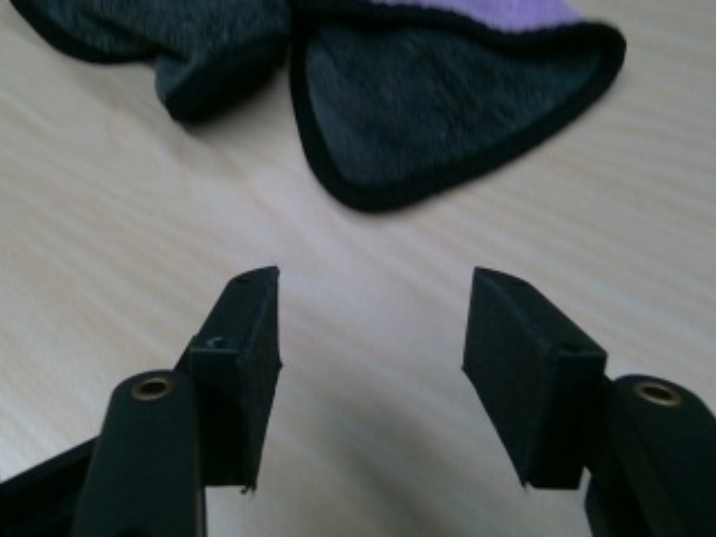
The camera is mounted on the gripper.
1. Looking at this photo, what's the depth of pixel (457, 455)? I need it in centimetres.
12.8 cm
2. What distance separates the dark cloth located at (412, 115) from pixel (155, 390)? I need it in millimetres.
153 mm
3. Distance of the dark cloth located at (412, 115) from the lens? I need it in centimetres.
19.0 cm
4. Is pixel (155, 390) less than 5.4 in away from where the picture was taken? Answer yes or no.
yes
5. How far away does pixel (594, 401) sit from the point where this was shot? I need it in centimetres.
7.3 cm
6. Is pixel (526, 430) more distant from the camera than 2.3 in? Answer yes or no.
yes
